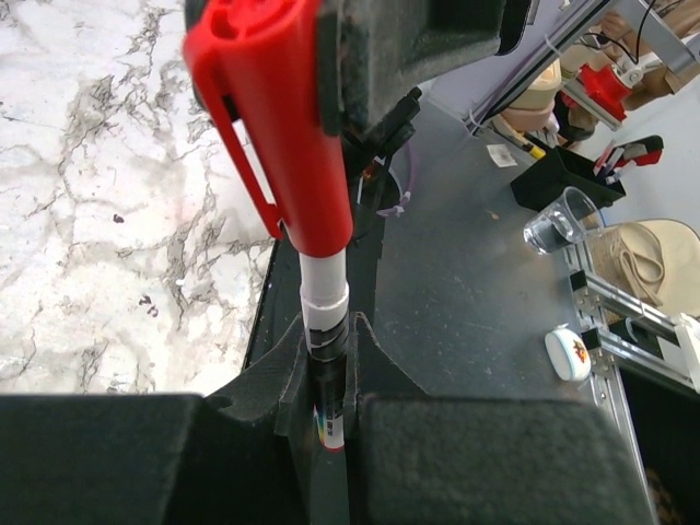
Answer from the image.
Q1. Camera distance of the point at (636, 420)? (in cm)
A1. 76.1

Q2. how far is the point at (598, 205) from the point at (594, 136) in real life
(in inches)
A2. 47.1

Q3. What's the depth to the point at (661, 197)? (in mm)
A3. 2194

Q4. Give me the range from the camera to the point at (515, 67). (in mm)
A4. 703

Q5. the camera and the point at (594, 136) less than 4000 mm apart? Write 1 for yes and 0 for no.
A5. 1

